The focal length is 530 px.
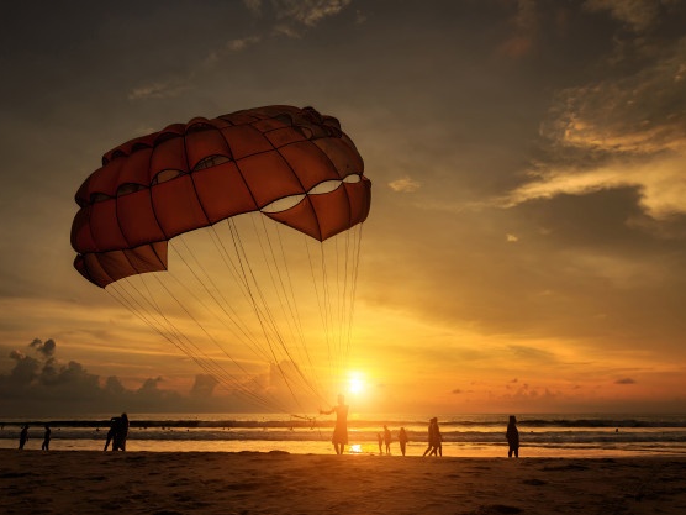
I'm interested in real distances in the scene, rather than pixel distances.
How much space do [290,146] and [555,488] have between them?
33.2 feet

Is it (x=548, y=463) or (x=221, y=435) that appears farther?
(x=221, y=435)

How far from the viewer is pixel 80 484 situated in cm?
1073

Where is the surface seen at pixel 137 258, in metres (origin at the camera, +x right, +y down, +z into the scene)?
(-6.65, 0.03, 17.22)

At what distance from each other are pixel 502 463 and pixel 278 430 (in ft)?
177

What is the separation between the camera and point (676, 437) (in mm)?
48203

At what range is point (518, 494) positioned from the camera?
30.7 feet

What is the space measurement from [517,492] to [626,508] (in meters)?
1.78

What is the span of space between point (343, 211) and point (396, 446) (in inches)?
1016

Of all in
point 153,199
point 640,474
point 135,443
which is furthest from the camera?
point 135,443

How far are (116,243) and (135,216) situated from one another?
3.22 ft

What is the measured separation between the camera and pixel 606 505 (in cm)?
853

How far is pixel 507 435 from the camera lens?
19405mm

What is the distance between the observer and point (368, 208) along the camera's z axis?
712 inches

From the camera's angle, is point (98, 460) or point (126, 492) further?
point (98, 460)

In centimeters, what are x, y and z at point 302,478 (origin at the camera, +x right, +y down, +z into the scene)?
(-82, 448, 1085)

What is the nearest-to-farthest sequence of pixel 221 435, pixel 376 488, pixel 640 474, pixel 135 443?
pixel 376 488
pixel 640 474
pixel 135 443
pixel 221 435

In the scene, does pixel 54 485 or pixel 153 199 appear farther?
pixel 153 199

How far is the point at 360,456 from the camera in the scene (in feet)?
47.6

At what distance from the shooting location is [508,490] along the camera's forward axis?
967cm

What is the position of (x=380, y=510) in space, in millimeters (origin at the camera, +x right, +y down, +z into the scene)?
(562, 3788, 8015)

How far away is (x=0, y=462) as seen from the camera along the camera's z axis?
13.6 meters

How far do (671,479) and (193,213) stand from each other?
12567mm
